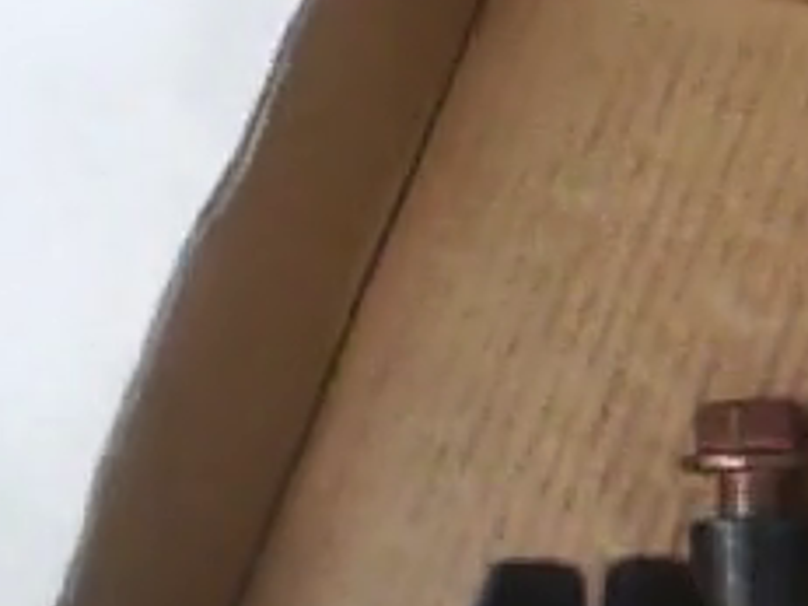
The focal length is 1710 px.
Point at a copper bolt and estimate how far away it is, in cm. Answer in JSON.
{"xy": [746, 446], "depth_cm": 23.7}
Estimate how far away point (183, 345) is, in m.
0.24
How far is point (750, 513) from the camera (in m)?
0.23
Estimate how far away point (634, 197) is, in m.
0.26
